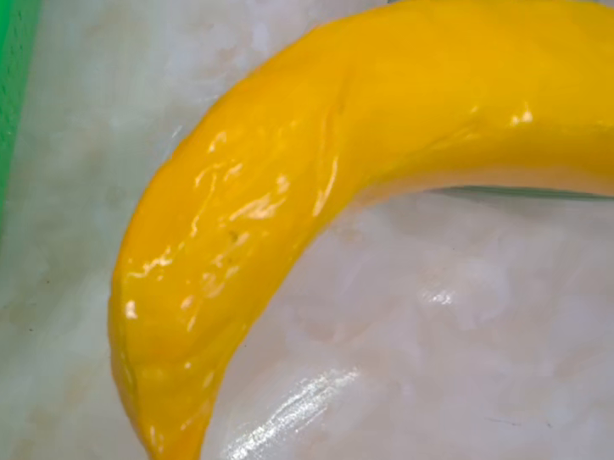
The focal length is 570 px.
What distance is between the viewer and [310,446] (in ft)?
0.646

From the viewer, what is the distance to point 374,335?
0.215m

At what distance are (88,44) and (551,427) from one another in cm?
23.0

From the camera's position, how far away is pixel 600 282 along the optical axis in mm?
235

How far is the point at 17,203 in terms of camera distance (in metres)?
0.215

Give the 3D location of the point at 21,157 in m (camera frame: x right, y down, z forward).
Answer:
(-0.118, -0.028, 0.222)

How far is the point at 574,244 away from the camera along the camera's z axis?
23.9cm

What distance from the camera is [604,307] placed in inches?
9.10

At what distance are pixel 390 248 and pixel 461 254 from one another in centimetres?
2.6

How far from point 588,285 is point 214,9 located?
183mm

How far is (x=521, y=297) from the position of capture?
229mm

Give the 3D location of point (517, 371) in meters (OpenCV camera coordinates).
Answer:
(0.072, 0.049, 0.218)

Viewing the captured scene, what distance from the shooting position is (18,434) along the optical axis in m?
0.183

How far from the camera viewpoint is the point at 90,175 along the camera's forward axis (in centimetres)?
22.4

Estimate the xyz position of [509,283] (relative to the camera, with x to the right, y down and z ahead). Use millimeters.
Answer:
(72, 20, 230)

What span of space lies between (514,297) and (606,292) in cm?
3.3

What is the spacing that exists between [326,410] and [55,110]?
0.522 feet
